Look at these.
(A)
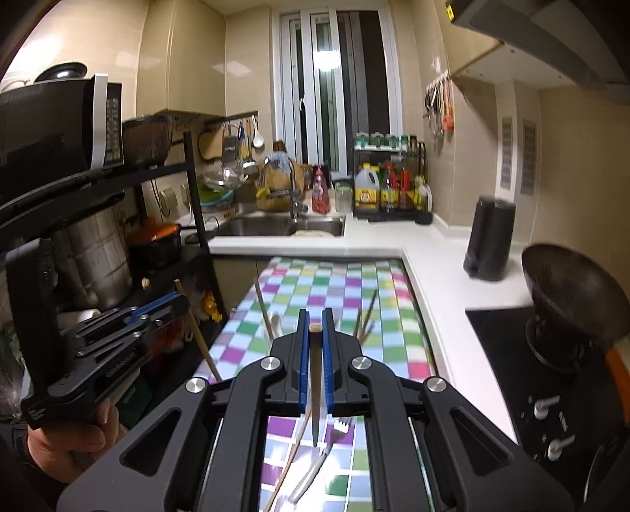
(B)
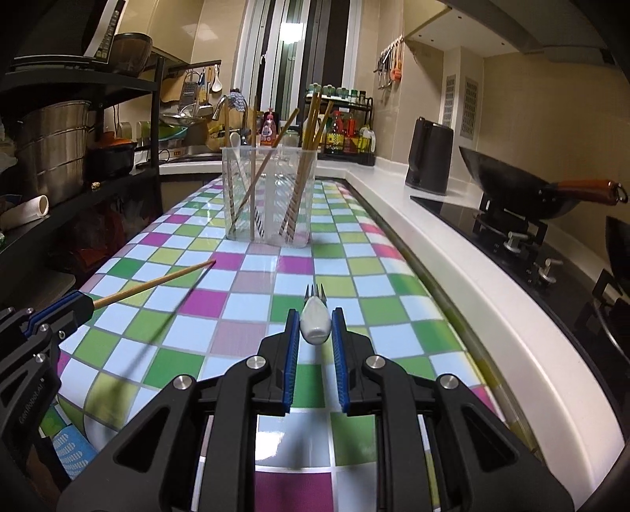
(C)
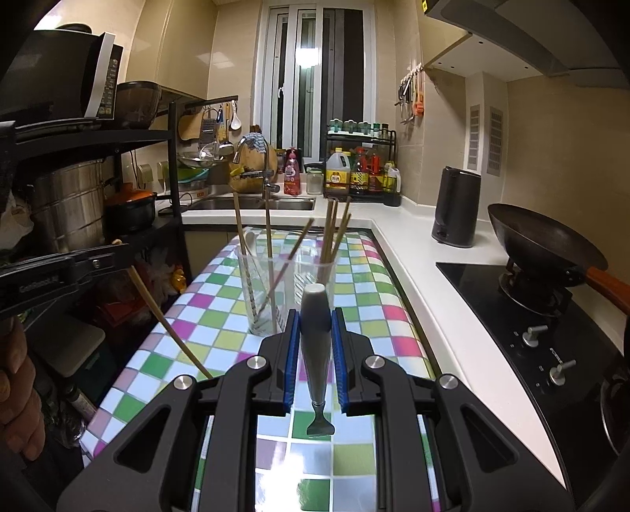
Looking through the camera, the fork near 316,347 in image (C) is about 12.3cm away.
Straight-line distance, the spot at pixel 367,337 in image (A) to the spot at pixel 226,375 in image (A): 32.3cm.
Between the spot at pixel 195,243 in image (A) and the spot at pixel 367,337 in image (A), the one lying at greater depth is the spot at pixel 195,243 in image (A).
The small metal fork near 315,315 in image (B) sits 12.5cm from the camera.
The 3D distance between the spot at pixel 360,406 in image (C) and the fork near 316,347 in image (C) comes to 6.0cm.
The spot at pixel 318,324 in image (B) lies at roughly 11.8cm from the camera.
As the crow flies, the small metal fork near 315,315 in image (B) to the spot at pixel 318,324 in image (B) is 0.8cm.
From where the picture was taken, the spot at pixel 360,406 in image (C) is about 6.5cm away.
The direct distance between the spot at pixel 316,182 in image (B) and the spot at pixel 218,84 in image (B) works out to 105.9cm.
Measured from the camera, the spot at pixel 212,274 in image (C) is 57.5cm away.
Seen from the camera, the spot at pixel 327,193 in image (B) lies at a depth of 69.2cm.
